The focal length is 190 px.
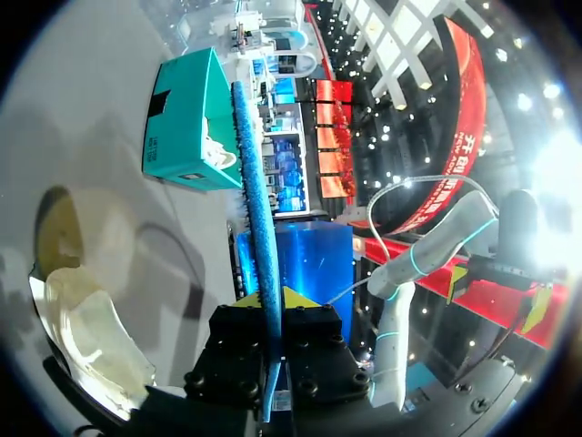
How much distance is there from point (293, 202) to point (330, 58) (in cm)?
652.1

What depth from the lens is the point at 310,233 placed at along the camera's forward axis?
2251mm

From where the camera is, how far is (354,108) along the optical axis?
657.0 centimetres

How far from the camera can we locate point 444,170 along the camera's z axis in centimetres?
349.6

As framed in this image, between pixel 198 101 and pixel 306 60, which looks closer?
pixel 198 101

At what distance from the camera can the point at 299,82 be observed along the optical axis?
642.6cm

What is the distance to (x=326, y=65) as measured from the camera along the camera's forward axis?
5846 millimetres

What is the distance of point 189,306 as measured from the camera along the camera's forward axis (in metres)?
0.44

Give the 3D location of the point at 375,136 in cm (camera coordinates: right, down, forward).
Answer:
(328.3, -296.9, 600.6)

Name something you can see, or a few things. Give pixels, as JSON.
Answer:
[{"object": "insole", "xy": [255, 182]}, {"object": "shoe", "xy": [83, 327]}]

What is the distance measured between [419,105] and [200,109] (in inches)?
242.56

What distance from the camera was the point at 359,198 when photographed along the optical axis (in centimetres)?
708.0

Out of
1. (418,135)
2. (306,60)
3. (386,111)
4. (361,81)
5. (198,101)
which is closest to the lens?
(198,101)

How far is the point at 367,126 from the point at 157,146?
25.197 ft

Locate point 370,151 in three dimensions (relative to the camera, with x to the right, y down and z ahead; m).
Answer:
(3.226, -2.491, 6.441)

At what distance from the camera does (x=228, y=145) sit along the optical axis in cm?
64.7

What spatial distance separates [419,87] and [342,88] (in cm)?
351.0

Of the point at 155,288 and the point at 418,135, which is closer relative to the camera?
the point at 155,288
